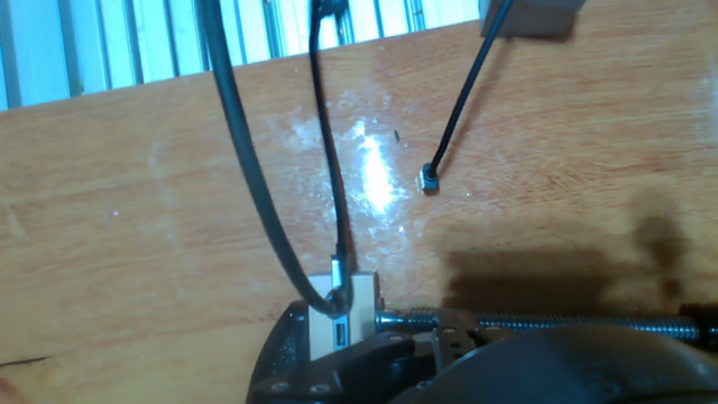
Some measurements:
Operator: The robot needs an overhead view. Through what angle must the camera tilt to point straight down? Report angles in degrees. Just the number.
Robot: 6
